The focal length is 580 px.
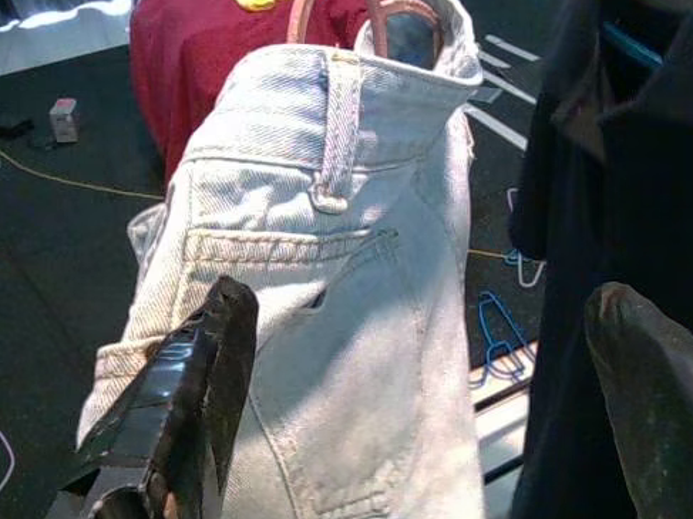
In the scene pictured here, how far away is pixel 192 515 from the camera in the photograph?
0.247 feet

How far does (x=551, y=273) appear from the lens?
49.2 centimetres

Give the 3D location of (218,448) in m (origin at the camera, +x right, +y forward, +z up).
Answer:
(-0.018, 0.084, -0.027)

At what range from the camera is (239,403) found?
9.6 cm

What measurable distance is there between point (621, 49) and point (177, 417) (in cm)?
34.6

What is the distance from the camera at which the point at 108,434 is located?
0.069 meters

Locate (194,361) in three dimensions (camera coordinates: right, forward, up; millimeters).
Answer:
(-21, 82, -14)

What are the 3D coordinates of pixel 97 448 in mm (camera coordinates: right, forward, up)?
(-29, 68, -22)

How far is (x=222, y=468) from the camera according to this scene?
0.088m

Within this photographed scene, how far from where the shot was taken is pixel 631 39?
33.1 centimetres

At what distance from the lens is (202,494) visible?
0.258ft

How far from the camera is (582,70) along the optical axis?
1.128ft

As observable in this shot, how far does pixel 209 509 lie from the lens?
0.082 m
